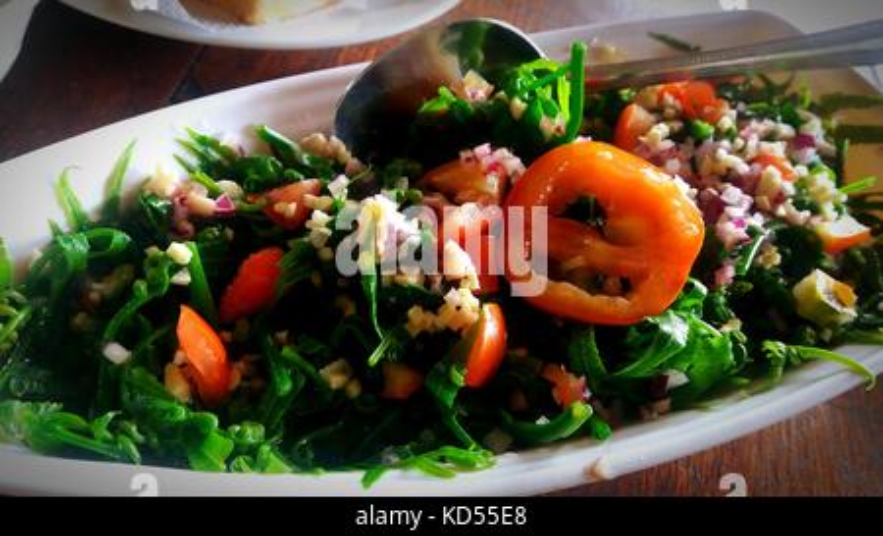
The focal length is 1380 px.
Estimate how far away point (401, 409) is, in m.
0.35
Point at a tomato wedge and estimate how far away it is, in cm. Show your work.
Location: (615, 248)
Edges: (538, 160), (670, 303)
Span in pixels = sqrt((670 - 538)^2 + (303 - 160)^2) = 195 px
Real span ≈ 5.0 cm
Distance from the camera = focal length * real span / span in pixels = 1380 * 5.0 / 195 = 35.4 cm
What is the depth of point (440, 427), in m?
0.34
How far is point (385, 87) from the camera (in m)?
0.40
